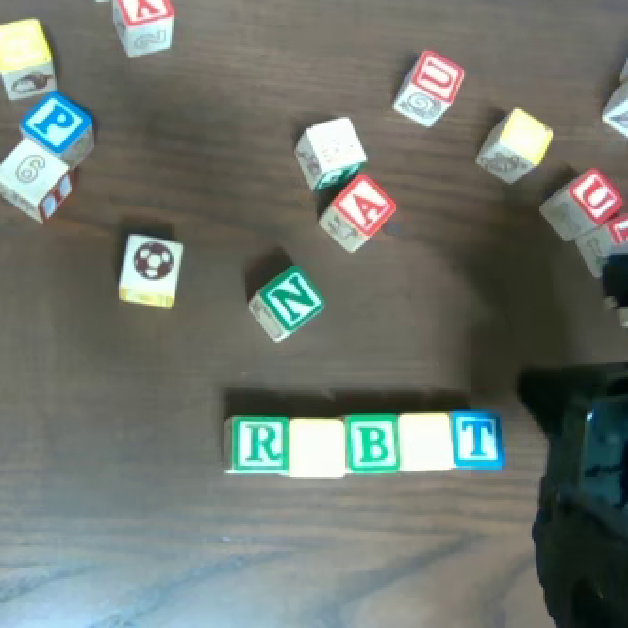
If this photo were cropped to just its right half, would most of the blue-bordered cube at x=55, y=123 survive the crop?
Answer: no
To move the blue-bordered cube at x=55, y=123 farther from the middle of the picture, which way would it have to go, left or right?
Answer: left
